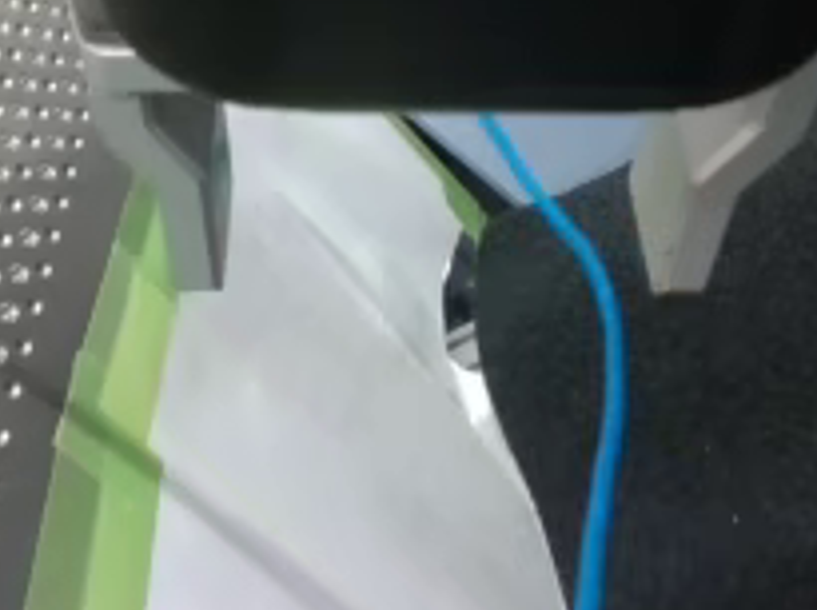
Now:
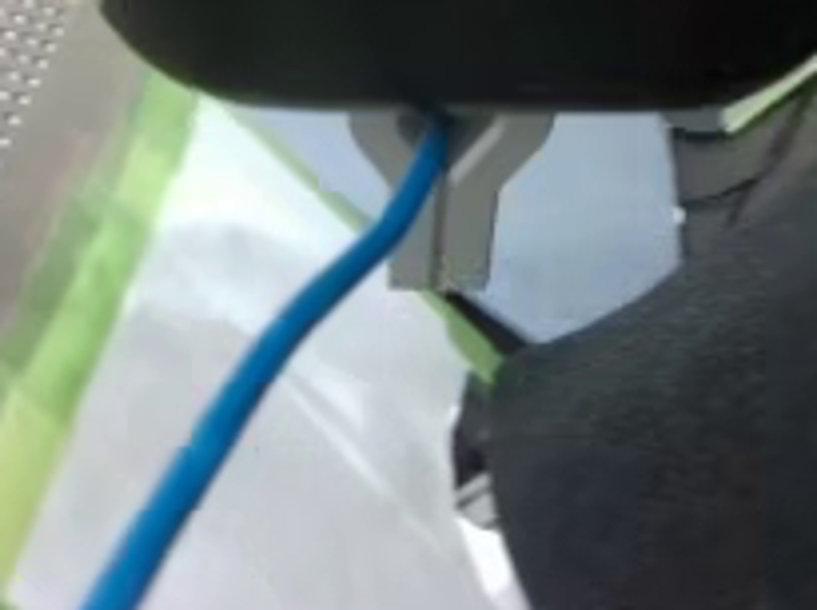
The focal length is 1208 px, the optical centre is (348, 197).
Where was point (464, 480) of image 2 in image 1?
[452, 326]
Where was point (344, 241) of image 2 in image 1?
hidden
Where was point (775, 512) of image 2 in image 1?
[726, 372]
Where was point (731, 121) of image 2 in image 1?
out of view
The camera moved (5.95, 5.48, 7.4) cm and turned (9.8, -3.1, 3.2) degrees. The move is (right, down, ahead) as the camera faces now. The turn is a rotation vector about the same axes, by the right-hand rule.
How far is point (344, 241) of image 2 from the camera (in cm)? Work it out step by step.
Same point in image 1: hidden, so can't triangulate
Estimated depth ≈ 77.0 cm
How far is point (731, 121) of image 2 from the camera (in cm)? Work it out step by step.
Same point in image 1: out of view, so can't triangulate
Estimated depth ≈ 119.1 cm
